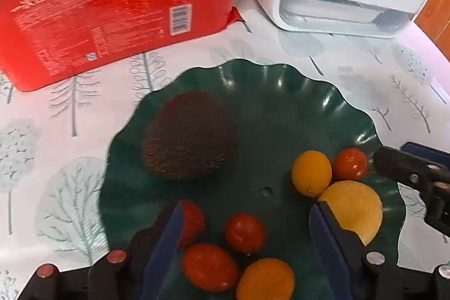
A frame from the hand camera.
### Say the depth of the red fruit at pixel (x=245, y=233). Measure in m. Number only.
0.161

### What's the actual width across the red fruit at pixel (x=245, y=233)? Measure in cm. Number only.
2.8

